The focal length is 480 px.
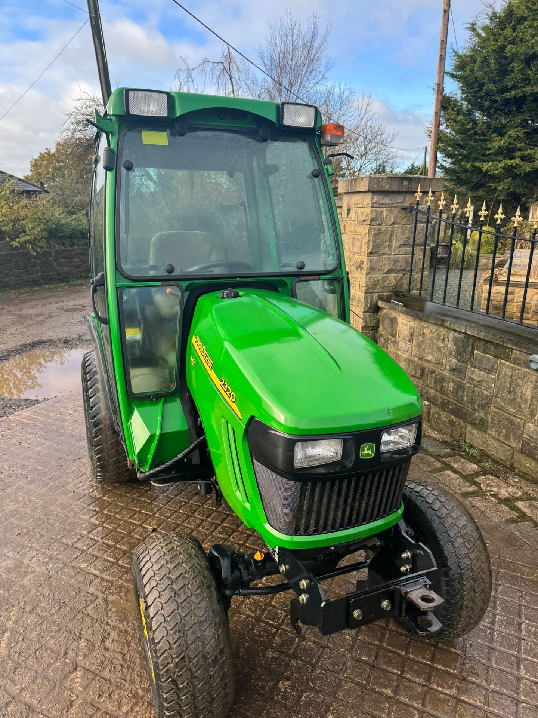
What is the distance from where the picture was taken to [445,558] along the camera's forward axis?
6.93 feet

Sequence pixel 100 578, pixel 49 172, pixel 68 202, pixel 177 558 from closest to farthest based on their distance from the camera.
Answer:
pixel 177 558, pixel 100 578, pixel 68 202, pixel 49 172

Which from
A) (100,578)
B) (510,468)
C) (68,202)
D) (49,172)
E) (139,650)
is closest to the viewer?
(139,650)

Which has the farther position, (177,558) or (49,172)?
(49,172)

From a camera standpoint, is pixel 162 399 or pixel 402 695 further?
pixel 162 399

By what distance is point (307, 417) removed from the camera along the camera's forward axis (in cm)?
161

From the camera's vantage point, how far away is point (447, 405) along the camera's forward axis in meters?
4.34

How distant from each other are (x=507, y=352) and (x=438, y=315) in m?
0.80

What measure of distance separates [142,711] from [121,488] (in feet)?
5.94

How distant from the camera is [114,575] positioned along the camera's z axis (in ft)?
9.14

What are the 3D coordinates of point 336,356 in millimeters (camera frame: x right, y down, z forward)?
(270, -11, 1914)

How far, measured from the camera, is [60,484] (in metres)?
3.73

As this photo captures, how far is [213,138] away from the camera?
267cm

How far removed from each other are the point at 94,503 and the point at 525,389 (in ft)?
10.7

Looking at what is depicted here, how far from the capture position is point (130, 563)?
2883mm

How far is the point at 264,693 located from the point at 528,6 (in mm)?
19114

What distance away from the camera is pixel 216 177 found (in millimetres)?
2703

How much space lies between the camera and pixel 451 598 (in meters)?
2.12

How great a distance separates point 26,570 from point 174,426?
4.32 ft

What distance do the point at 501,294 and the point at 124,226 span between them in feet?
12.2

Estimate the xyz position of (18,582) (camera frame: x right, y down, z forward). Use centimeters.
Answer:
(-143, 127, 274)

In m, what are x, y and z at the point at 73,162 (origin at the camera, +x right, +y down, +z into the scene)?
(-7.85, -7.91, 19.30)

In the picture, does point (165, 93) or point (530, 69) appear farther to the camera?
point (530, 69)
